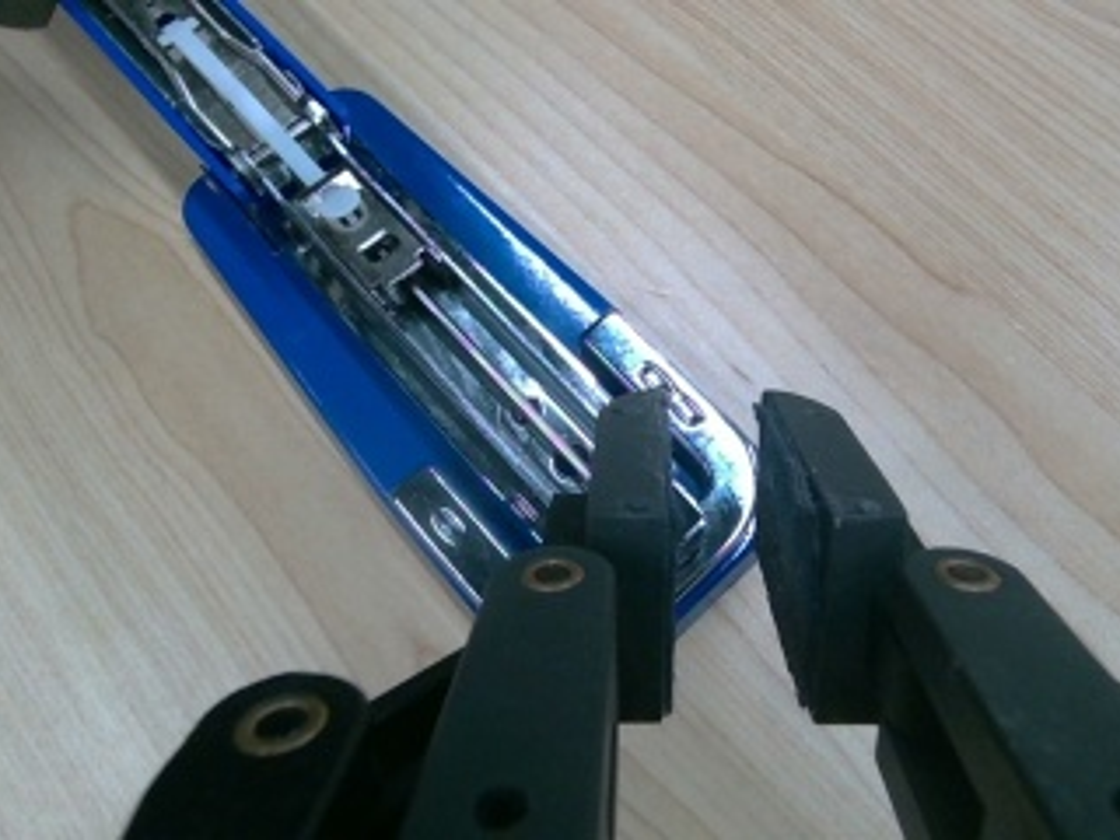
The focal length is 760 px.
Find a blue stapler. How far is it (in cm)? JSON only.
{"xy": [456, 351], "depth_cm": 14.1}
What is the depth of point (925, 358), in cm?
15.5
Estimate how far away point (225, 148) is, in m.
0.14
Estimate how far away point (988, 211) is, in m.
0.17
